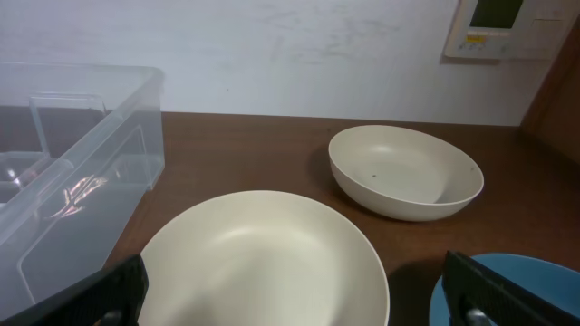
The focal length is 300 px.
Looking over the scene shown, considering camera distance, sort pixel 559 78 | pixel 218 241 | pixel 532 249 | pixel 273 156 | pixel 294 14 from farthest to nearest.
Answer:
pixel 559 78 > pixel 294 14 > pixel 273 156 > pixel 532 249 > pixel 218 241

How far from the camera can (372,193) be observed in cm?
33.4

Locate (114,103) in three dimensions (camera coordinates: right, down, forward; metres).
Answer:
(-0.237, -0.080, 0.401)

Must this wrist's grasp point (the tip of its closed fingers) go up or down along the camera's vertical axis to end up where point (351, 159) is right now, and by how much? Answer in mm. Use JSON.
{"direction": "up", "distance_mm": 38}

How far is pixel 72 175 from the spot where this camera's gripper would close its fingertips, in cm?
19.3

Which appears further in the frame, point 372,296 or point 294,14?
point 294,14

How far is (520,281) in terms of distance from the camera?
0.26 meters

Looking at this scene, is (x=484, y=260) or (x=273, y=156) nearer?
(x=484, y=260)

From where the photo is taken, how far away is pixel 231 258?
0.30 meters

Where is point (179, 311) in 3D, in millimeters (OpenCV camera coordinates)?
(-93, 129, 253)

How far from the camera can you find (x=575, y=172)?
1.619ft

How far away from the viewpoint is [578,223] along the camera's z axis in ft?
1.25

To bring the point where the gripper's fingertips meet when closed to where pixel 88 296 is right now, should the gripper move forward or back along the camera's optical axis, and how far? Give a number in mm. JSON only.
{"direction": "back", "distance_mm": 23}

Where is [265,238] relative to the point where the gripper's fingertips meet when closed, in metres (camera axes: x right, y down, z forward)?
(-0.023, 0.049, 0.226)

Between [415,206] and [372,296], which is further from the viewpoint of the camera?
[415,206]

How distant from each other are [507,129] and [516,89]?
0.278 ft

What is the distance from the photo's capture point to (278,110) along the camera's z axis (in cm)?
61.9

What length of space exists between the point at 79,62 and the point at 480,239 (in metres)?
0.71

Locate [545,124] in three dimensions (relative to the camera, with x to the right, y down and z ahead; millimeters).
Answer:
(526, -77, 594)

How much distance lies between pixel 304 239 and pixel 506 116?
1.955 feet

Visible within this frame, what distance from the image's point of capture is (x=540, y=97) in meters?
0.60

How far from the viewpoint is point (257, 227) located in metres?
0.32

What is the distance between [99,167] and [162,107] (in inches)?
14.97

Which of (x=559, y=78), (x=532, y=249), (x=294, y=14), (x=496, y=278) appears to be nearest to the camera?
(x=496, y=278)

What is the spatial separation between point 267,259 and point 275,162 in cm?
19.0

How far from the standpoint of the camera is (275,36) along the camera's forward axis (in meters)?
0.54

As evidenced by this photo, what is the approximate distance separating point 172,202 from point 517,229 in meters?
0.43
